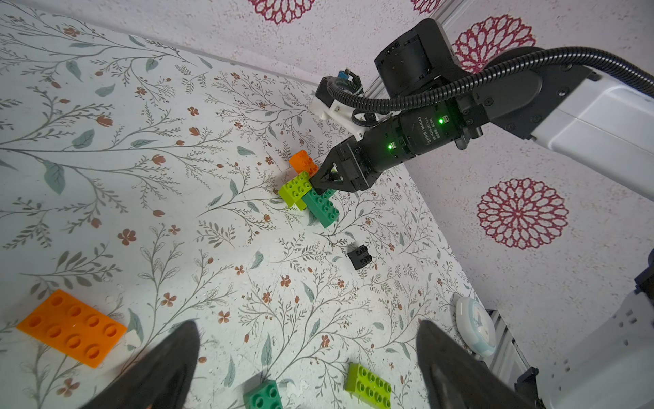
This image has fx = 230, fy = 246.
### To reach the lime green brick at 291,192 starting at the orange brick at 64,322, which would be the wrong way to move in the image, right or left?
Left

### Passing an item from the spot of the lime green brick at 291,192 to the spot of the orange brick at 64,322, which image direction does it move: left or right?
Left

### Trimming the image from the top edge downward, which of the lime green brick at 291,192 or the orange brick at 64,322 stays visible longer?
The orange brick

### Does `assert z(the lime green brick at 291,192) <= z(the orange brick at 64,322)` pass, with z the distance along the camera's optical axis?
No

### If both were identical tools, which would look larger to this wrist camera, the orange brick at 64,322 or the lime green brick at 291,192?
The orange brick

